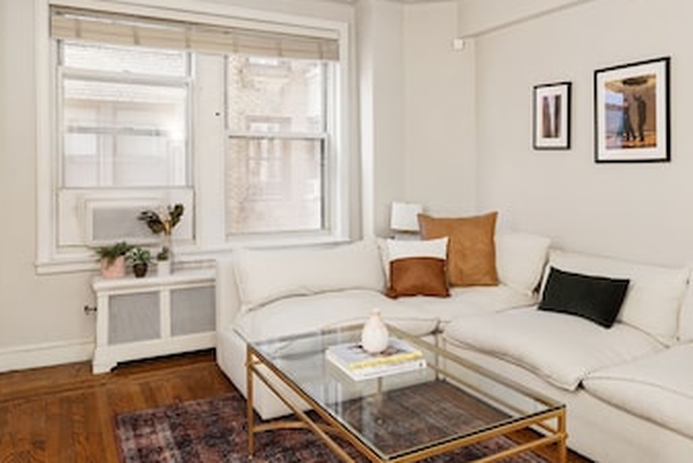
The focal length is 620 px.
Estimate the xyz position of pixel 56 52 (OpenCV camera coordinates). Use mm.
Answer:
(-1842, -1163, 4106)

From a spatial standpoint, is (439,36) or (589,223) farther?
(439,36)

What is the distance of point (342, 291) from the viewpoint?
3.91 m

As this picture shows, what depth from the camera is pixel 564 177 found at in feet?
13.1

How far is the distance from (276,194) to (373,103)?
103cm

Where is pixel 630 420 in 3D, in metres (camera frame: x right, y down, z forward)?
(1.13, 0.75, 2.40)

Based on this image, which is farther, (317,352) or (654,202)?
(654,202)

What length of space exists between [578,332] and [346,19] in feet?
10.1

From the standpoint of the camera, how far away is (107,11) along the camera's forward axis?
13.5 feet

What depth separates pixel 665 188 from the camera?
3295 millimetres

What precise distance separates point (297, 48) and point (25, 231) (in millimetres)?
2208

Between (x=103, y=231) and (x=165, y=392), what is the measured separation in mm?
1191

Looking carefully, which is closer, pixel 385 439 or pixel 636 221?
pixel 385 439

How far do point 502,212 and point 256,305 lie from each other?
6.49ft

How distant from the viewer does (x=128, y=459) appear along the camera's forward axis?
2.90 metres

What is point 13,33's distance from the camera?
12.8 ft

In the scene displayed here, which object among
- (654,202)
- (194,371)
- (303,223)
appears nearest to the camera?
(654,202)

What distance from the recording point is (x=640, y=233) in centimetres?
347

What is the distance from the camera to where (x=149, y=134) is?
4.39m

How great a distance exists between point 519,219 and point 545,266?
648mm

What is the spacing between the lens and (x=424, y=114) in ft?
15.7

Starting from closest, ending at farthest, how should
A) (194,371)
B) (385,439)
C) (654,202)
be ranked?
1. (385,439)
2. (654,202)
3. (194,371)

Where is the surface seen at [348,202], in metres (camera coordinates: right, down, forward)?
(0.03, -0.24, 4.89)
